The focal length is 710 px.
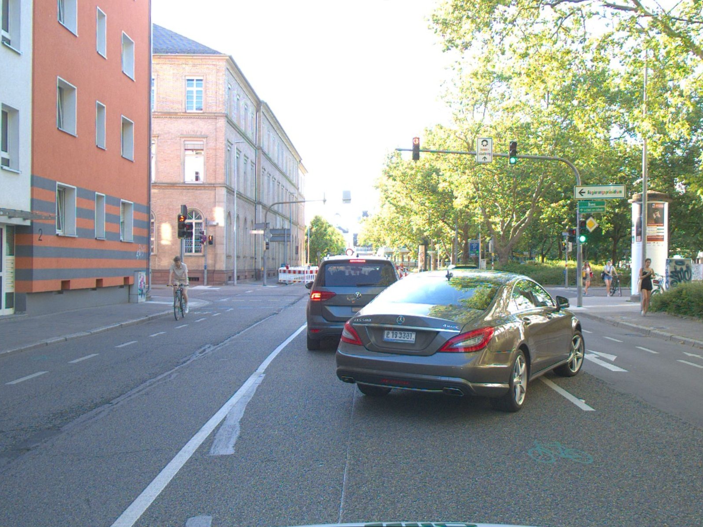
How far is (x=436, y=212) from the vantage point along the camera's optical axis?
75.8 m

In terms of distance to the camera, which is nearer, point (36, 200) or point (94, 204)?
point (36, 200)

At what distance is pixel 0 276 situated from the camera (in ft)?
57.5

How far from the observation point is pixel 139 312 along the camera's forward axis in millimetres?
21100

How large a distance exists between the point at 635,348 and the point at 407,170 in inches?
2281

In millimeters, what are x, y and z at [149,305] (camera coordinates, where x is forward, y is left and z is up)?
(24943, 6989, -1396)

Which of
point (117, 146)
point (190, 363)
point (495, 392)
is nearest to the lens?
point (495, 392)

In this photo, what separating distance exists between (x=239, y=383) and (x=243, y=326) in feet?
27.2

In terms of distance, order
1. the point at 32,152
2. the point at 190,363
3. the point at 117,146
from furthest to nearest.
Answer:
the point at 117,146 → the point at 32,152 → the point at 190,363

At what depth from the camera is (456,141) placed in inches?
1938

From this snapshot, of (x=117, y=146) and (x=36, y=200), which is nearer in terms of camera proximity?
(x=36, y=200)

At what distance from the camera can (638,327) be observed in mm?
17986

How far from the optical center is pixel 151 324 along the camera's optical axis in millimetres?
18668

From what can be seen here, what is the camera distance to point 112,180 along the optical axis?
23.6 metres

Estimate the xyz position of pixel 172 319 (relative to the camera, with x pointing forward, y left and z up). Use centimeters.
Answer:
(2024, 504, -150)

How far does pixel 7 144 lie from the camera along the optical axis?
17494 mm

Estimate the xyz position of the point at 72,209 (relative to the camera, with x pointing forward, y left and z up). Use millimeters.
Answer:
(20806, 8026, 1475)

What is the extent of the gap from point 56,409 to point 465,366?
177 inches

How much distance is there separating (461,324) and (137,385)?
4.80 metres

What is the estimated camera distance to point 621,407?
7.59m

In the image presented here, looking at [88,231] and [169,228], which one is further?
[169,228]

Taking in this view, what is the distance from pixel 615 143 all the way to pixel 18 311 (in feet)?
124

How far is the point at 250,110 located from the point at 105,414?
48.3m
